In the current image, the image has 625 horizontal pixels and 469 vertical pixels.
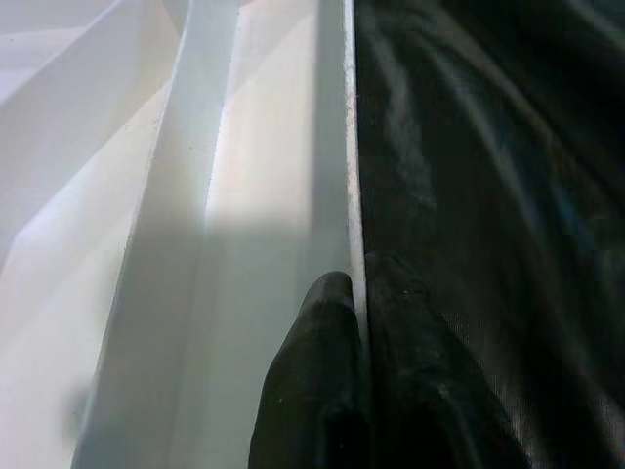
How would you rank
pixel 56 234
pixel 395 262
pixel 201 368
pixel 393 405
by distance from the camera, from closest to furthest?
pixel 393 405 < pixel 395 262 < pixel 201 368 < pixel 56 234

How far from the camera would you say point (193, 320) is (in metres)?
0.149

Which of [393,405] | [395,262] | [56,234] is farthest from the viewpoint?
[56,234]

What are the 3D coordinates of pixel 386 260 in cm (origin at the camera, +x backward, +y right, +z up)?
(-8.3, 1.5, -0.5)

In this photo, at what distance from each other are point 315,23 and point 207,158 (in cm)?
10.2

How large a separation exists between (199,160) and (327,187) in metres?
0.061

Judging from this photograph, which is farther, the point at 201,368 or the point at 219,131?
the point at 219,131

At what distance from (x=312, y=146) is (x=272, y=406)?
137 millimetres

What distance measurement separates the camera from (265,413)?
0.062 metres

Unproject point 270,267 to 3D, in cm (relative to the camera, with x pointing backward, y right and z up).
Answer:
(-15.4, -1.7, -1.1)

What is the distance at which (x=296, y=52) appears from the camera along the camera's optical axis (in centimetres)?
21.1

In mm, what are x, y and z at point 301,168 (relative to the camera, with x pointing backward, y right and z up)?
(-175, -5, 31)

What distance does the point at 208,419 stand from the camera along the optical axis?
0.436ft

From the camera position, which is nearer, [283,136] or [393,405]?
[393,405]

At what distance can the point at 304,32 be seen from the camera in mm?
215

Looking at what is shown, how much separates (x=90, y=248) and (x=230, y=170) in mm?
74

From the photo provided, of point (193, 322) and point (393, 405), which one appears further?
point (193, 322)

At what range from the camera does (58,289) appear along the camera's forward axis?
172 millimetres

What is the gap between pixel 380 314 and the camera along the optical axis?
70mm

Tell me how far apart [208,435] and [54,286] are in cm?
10.1

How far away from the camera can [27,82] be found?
17.7cm

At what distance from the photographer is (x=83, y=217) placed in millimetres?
191

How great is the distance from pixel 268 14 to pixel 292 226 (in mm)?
143
